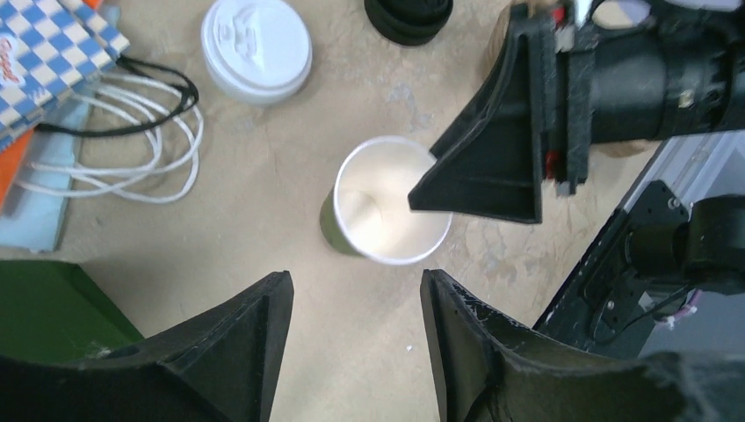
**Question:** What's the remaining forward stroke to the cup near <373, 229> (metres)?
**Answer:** 0.145 m

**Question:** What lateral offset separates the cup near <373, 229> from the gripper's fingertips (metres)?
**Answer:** right by 0.004 m

